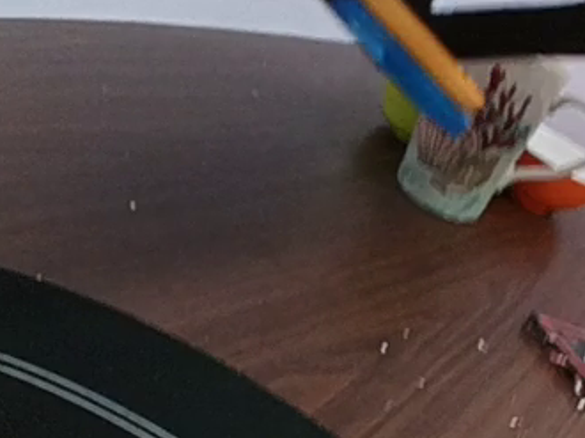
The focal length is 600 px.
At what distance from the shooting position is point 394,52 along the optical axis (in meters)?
0.084

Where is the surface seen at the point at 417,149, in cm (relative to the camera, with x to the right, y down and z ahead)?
(9.3, -5.2, 43.8)

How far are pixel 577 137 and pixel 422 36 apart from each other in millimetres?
692

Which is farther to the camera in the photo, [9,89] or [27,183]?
[9,89]

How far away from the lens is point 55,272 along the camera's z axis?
0.832 ft

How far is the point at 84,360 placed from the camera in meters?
0.217

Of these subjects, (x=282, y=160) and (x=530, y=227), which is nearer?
(x=282, y=160)

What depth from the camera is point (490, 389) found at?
0.285 meters

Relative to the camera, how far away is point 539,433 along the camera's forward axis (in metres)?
0.265

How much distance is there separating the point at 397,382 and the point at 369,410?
0.091 feet

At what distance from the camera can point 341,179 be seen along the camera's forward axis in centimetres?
42.8

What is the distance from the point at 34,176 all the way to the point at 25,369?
0.136 m

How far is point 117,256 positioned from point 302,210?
134mm

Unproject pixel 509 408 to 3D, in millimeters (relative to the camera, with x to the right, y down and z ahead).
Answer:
(108, 96, 276)

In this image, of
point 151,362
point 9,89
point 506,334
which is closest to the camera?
point 151,362

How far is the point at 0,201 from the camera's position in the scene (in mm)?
279

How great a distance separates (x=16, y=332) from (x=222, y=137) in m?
0.235

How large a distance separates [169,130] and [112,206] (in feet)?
0.357

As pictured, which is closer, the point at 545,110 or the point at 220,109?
the point at 545,110

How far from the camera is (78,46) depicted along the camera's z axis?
470mm

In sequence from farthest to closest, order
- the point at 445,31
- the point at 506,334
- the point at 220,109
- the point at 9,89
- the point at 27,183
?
1. the point at 220,109
2. the point at 9,89
3. the point at 506,334
4. the point at 27,183
5. the point at 445,31

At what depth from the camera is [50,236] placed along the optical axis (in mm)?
273

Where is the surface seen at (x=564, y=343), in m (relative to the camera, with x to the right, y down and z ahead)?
(0.163, 0.075, 0.328)
